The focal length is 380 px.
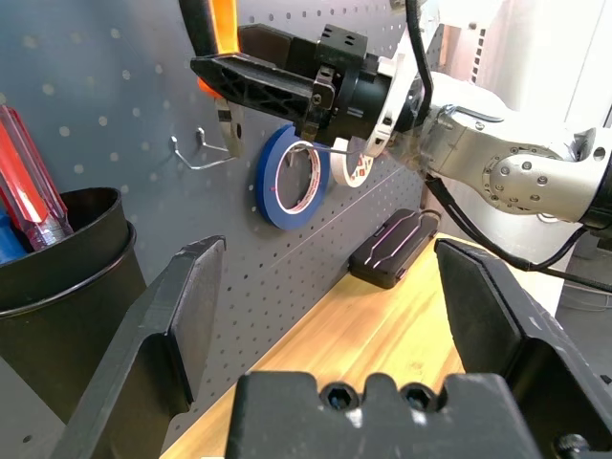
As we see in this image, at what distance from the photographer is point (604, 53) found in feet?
2.50

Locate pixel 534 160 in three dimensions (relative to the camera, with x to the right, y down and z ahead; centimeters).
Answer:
(13.4, -4.1, 21.6)

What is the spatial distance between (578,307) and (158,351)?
165.7cm

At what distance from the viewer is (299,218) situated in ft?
1.42

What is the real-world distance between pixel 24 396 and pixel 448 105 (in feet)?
1.10

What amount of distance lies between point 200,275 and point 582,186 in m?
0.22

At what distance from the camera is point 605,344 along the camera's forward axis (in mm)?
1211

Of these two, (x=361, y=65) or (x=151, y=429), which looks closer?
(x=151, y=429)

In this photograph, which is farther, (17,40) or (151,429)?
(17,40)

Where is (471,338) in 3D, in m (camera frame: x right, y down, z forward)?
(0.044, 0.028, 0.098)

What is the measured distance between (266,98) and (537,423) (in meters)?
0.20

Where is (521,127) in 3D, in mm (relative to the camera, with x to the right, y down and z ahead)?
(128, -60, 218)

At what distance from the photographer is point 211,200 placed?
339 mm

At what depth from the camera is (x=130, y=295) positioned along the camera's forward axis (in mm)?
181

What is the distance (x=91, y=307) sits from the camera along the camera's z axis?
0.16 metres

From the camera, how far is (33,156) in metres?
0.19

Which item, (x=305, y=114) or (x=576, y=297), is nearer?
(x=305, y=114)

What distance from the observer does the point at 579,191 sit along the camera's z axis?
0.21 m

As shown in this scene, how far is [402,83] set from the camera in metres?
0.22

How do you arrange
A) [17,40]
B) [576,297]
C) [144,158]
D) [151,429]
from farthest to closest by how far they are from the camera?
[576,297]
[144,158]
[17,40]
[151,429]

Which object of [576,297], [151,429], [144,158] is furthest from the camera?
[576,297]

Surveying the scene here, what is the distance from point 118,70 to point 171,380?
227 millimetres

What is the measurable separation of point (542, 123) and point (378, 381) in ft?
0.73
